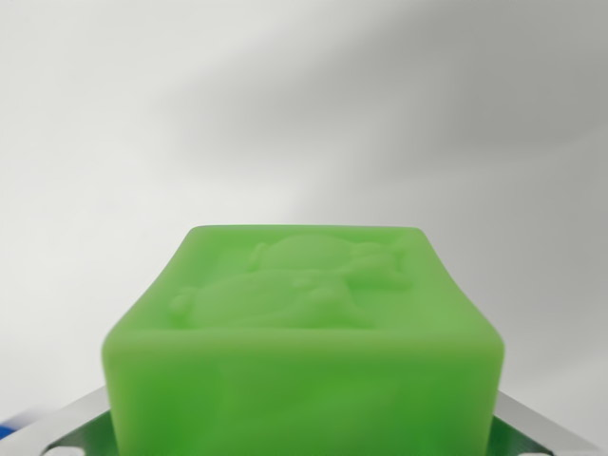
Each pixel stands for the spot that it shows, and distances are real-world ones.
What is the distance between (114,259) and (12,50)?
0.364ft

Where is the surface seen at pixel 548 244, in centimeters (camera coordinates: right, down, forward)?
(12.4, 0.8, 25.4)

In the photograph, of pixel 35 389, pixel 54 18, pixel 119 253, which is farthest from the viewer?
pixel 35 389

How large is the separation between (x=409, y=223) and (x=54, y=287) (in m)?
0.194

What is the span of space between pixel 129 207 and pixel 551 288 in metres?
0.228

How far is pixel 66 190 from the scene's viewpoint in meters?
0.247

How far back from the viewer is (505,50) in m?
0.227

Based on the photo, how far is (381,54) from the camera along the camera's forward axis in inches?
8.96

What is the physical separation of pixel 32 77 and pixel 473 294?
248 millimetres

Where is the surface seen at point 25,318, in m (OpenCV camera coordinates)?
(-0.158, 0.049, 0.268)

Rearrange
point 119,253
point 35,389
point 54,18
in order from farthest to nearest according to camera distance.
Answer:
point 35,389 → point 119,253 → point 54,18

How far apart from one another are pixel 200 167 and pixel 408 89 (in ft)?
0.358

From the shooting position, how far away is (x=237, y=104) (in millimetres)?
235

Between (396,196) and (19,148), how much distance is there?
0.626ft

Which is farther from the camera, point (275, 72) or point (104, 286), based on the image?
point (104, 286)

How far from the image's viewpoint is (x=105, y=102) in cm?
23.5

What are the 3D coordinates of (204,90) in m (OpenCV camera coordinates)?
(-0.051, -0.067, 0.233)

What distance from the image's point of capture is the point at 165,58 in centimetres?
22.9

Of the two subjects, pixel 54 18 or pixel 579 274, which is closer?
pixel 54 18

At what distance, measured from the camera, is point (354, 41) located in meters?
0.226

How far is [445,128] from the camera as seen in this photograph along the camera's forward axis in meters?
0.237

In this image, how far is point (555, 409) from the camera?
28.4cm
